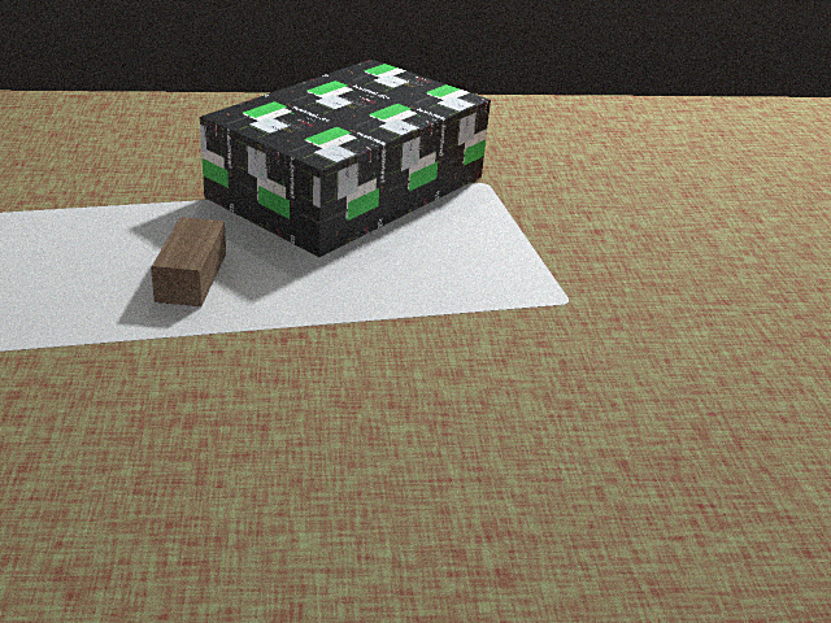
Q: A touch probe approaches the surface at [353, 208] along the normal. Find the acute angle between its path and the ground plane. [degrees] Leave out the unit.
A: 0
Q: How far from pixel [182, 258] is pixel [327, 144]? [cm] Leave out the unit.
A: 15.1
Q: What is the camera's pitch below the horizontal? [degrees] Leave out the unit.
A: 33
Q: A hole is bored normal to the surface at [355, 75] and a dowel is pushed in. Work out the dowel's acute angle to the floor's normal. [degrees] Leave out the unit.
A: 0
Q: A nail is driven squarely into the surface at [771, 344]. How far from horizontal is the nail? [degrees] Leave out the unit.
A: 90
